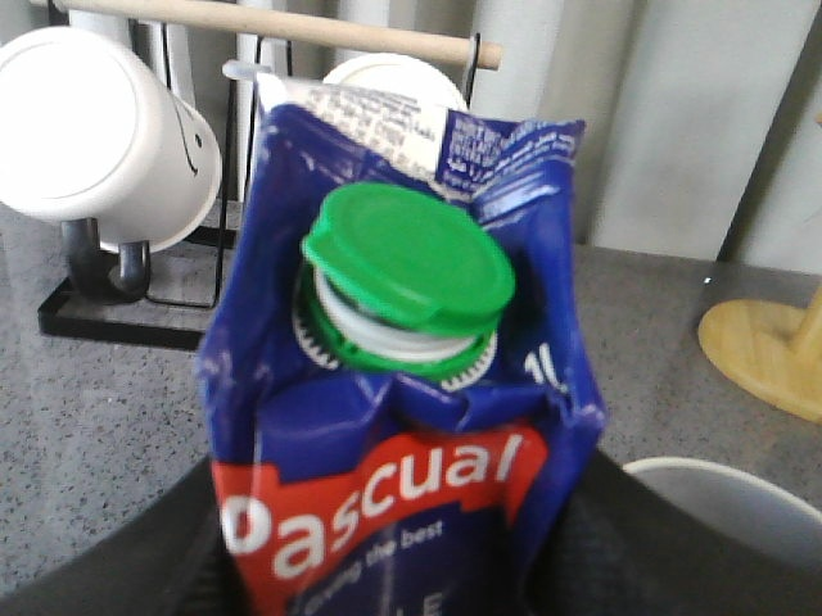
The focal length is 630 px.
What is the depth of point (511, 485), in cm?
8.3
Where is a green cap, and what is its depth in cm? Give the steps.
Location: (401, 250)
Edges: (320, 213), (505, 305)
Size in the image = √((505 - 320)² + (305 - 213)²) = 207 px
Real size ≈ 2.4 cm
Distance = focal length · real size / size in the image = 630 · 2.4 / 207 = 7.3 cm
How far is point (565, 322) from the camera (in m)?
0.078
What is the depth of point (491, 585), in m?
0.092
